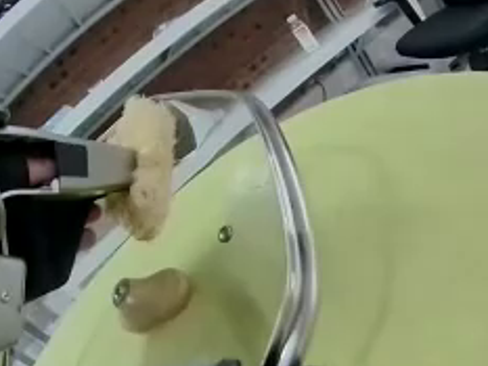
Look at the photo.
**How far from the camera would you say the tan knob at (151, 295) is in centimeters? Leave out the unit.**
21

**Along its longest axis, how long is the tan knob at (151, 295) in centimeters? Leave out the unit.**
6

